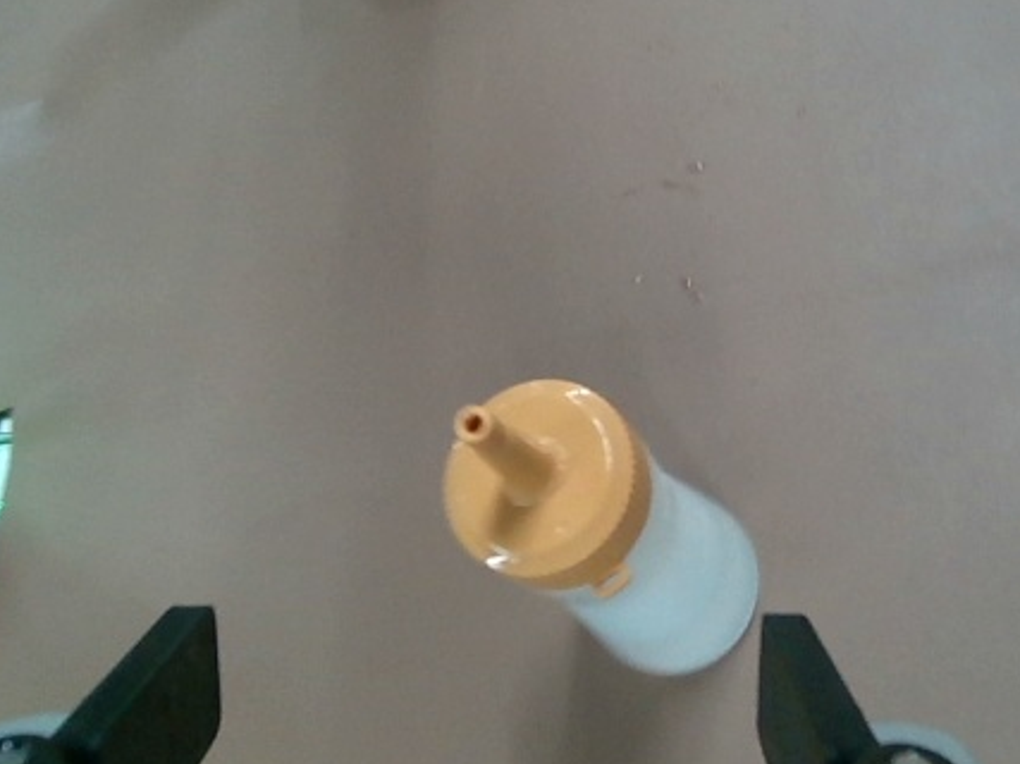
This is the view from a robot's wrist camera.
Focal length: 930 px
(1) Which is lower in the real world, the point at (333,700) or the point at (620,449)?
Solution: point at (333,700)
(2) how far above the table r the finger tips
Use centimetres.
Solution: 21.6
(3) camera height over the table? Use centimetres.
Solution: 37.5
